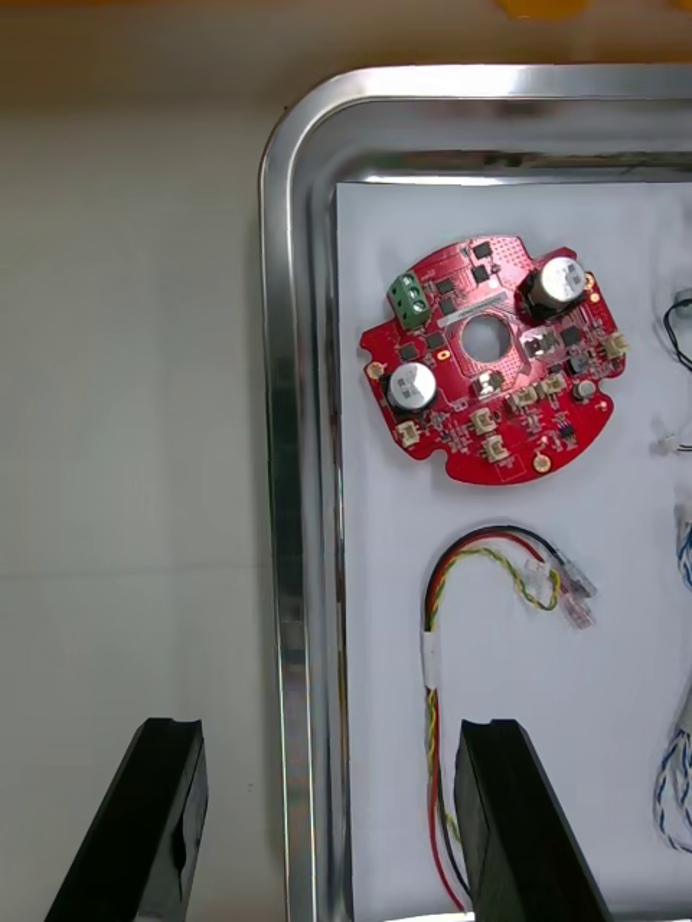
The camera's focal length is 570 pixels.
- What's the minimum gripper opening that fits around the green terminal block @ (407, 296)?
- 1.2 centimeters wide.
- How wide is the circuit board @ (544, 395), so I know how far to open the claw?
- Maybe 9.1 centimeters.
- Please work out how wide the silver capacitor @ (410, 385) is.
- Close to 1.6 centimeters.
- How long is it, the green terminal block @ (407, 296)?
- Estimated 1.8 centimeters.
